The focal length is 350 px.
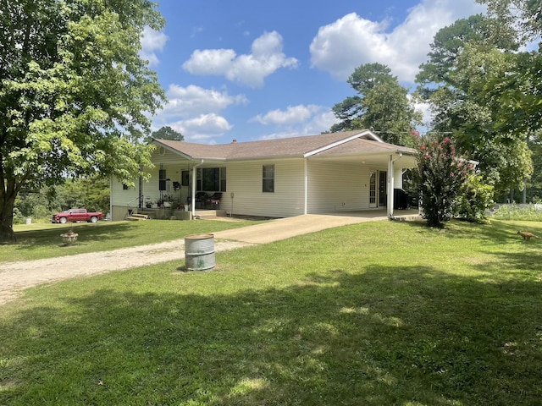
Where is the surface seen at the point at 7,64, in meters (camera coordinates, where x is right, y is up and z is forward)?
(-8.07, 4.24, 10.84)

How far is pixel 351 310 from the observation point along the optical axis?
180 inches

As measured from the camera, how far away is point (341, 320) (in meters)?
4.23

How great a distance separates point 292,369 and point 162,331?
1620 millimetres

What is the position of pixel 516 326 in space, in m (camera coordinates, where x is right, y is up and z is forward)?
(2.79, -1.40, 4.03)

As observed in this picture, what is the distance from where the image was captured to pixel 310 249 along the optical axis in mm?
9000

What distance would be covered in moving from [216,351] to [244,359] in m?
0.32

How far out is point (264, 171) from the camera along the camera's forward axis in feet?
56.2

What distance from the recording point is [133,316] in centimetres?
437

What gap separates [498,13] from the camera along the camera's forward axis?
20.2 m

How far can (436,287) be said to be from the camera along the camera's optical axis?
555cm

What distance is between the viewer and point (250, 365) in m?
3.18

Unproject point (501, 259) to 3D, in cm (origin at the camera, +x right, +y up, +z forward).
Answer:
(518, -127, 796)

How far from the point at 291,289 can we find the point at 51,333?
3.16 meters

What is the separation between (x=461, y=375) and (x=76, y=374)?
3.29 m

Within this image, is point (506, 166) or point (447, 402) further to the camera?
point (506, 166)

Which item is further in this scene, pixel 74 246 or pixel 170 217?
pixel 170 217

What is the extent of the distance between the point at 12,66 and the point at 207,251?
8.85m

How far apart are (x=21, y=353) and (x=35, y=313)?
1.27 meters

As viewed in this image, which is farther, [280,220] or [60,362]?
[280,220]

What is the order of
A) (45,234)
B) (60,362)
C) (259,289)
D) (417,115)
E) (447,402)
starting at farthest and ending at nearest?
(417,115) → (45,234) → (259,289) → (60,362) → (447,402)

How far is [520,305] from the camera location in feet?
15.4

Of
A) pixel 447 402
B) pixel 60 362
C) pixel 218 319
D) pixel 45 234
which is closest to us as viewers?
pixel 447 402
